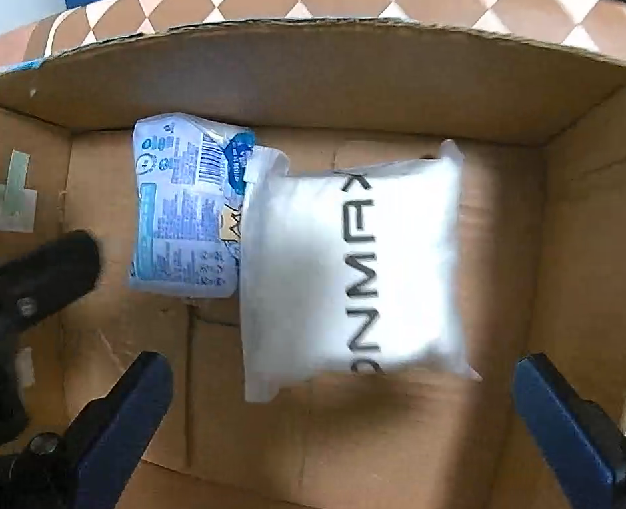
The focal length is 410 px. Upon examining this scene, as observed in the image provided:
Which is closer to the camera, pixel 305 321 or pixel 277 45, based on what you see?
pixel 277 45

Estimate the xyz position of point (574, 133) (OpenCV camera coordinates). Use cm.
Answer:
(11.6, -5.3, 15.1)

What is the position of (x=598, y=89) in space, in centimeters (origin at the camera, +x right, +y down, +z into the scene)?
(10.4, -6.0, 11.5)

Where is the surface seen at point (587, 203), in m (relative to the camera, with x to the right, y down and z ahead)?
(0.112, -0.020, 0.141)

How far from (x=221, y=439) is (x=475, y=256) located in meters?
0.19

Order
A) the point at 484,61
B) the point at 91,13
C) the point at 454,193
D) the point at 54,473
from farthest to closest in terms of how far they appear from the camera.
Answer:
the point at 91,13
the point at 454,193
the point at 484,61
the point at 54,473

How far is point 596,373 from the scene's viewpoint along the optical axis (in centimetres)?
12.2

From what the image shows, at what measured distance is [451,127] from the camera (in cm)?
18.6

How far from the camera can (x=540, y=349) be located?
0.18m

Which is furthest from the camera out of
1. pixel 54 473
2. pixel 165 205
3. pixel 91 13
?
pixel 91 13

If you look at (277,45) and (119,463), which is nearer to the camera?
(119,463)

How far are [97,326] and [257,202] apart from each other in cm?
15.8

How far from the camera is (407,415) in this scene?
216 millimetres

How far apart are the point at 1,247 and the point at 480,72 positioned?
0.28 metres

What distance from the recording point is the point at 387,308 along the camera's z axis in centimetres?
15.9

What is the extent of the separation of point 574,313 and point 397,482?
0.15 m

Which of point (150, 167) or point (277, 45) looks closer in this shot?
point (277, 45)

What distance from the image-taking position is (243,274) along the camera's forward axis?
200 mm

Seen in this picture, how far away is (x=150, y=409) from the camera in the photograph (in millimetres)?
94

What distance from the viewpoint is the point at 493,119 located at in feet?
0.55

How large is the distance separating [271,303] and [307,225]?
0.04 metres

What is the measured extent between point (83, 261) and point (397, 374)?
6.72 inches

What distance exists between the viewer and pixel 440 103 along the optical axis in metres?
0.16
